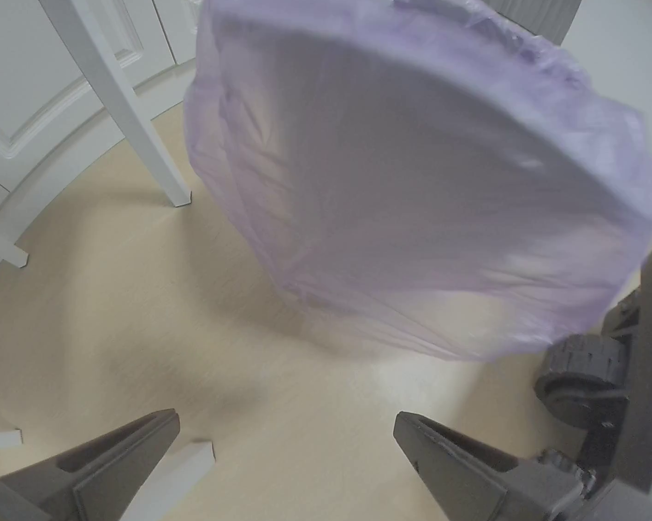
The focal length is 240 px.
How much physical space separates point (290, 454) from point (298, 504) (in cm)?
6.0

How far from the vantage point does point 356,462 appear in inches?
7.70

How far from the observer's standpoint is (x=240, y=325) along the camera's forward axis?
24.4 cm

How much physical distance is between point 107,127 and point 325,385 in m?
0.589

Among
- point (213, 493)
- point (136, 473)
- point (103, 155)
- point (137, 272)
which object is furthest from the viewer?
point (103, 155)

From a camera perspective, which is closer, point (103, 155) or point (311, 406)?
point (311, 406)

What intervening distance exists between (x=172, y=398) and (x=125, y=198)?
1.062 feet

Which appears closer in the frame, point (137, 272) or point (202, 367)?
point (202, 367)

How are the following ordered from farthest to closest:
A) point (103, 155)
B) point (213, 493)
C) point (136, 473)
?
point (103, 155), point (213, 493), point (136, 473)

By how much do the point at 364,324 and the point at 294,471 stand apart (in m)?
0.177

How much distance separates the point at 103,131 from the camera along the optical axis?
32.1 centimetres

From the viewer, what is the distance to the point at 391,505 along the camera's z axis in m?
0.177

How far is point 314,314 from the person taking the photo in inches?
10.18

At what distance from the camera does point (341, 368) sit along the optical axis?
23.7cm

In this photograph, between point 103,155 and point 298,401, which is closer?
point 298,401

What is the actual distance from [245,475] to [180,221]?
0.328m

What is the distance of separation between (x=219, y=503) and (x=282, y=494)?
0.072 metres

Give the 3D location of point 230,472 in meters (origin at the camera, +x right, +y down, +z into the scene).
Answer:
(-0.092, 0.220, 0.174)

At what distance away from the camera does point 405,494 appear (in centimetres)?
18.4

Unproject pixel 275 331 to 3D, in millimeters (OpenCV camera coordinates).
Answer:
(-54, 76, 245)

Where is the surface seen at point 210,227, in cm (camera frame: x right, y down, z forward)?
(-15.0, -4.8, 29.2)

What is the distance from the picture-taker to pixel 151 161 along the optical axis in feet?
0.729

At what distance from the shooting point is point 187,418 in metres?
0.192
